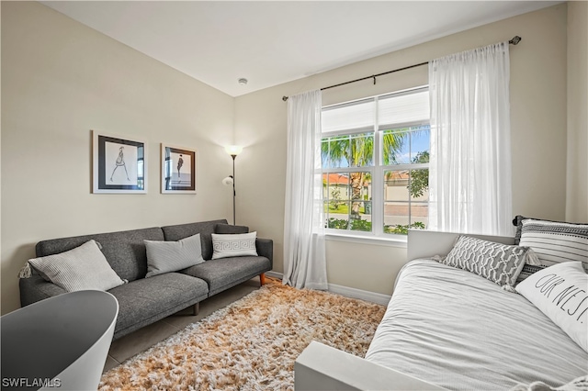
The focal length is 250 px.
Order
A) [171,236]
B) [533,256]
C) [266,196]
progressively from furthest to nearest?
[266,196] → [171,236] → [533,256]

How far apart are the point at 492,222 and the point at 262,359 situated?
2160mm

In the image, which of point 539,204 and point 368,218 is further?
point 368,218

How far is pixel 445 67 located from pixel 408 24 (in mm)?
530

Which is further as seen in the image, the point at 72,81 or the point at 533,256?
the point at 72,81

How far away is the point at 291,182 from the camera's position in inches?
125

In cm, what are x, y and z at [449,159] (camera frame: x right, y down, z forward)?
(143, -33, 226)

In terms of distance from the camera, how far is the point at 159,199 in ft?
9.42

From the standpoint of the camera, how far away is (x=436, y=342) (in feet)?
3.13

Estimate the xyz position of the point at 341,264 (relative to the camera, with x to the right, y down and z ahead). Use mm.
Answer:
(566, 830, 2936)

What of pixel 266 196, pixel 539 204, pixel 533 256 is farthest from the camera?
pixel 266 196

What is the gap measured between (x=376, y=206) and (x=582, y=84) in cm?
178

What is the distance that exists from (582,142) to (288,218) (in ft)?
8.70

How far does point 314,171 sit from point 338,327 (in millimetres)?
1718

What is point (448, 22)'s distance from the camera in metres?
2.21

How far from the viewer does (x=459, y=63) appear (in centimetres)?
226

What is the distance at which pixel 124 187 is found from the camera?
2.52m

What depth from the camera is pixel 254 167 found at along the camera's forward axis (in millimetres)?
3641

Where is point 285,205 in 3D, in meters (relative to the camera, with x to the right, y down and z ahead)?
(-0.12, 0.13, 3.25)

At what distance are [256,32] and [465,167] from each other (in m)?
2.30

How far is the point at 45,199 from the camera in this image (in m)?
2.02

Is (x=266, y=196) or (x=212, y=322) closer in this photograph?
(x=212, y=322)

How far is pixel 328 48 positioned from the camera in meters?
2.59
